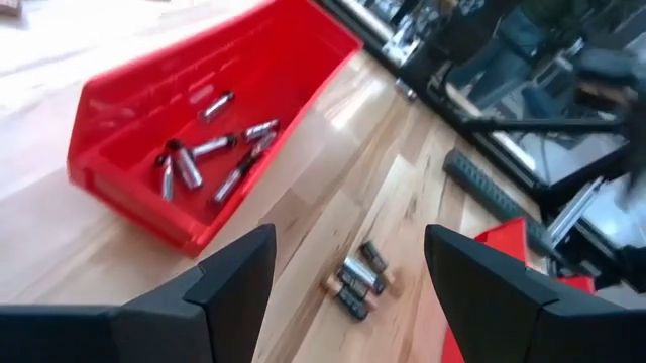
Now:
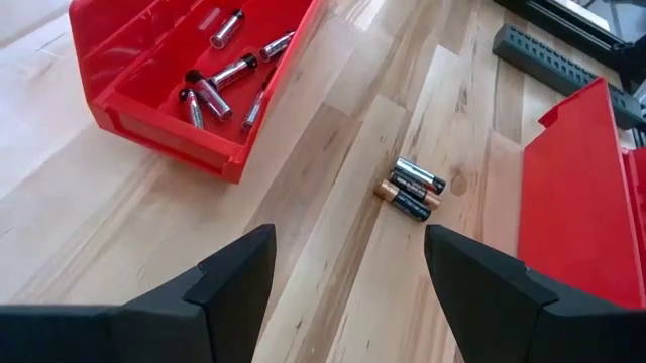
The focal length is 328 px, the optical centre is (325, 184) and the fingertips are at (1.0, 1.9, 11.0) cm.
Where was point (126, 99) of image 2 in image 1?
[105, 162]
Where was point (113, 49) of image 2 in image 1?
[110, 118]
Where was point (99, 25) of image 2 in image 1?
[105, 99]
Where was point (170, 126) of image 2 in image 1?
[140, 194]
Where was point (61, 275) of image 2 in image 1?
out of view
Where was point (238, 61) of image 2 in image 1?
[220, 137]
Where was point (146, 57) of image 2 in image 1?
[135, 125]
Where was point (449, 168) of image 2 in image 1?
[391, 271]
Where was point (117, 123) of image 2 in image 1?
[90, 182]
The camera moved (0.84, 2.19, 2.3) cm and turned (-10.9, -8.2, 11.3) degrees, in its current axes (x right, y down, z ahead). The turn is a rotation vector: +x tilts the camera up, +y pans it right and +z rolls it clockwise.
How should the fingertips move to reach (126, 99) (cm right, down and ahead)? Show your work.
Same point in image 1: (105, 162)
Lens distortion: small
Corrected for the turn = (105, 162) rotated by (10.9, 8.2, -11.3) degrees = (158, 140)
Disparity in y = 140 − 99 = 41 px
Pixels from centre = 140 − 184 = -44 px
Depth = (focal length × move down − pixels from centre × move ahead) / disparity = (328 × 2.19 − (-44) × 2.3) / 41 = (718.32 − (-101.2)) / 41 = 819.52 / 41 = 20.0 cm
Right of the camera = (x − centre x) × depth / focal length = (126 − 325) × 20.0 / 328 = -12.1 cm
Down from the camera = (y − centre y) × depth / focal length = (99 − 184) × 20.0 / 328 = -5.2 cm
Offset = (right, down, depth) − fingertips = (-12.1, -5.2, 20.0) − (1.0, 1.9, 11.0) = (-13.1, -7.1, 9.0) cm
Would closing now pinch that exact spot? no
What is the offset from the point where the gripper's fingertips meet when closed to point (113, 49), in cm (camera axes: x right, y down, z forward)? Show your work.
Same point in image 1: (110, 118)
Lens distortion: small
Corrected for the turn = (110, 118) rotated by (10.9, 8.2, -11.3) degrees = (150, 97)
Disparity in y = 97 − 49 = 48 px
Pixels from centre = 97 − 184 = -87 px
Depth = (focal length × move down − pixels from centre × move ahead) / disparity = (328 × 2.19 − (-87) × 2.3) / 48 = (718.32 − (-200.1)) / 48 = 918.42 / 48 = 19.1 cm
Right of the camera ≈ -12.5 cm
Down from the camera ≈ -7.9 cm
Offset = (right, down, depth) − fingertips = (-12.5, -7.9, 19.1) − (1.0, 1.9, 11.0) = (-13.5, -9.8, 8.1) cm
Would closing now pinch that exact spot? no
